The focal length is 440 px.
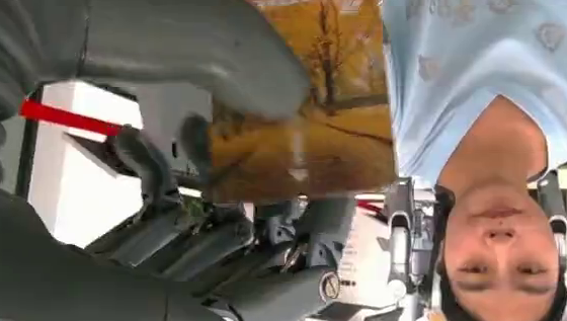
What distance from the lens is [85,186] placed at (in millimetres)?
3154

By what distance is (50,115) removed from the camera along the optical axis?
1.270 meters

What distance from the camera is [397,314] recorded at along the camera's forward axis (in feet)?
16.283

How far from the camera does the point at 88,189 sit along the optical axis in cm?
317.0

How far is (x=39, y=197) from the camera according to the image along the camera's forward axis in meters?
3.071

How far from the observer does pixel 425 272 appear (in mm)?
1772
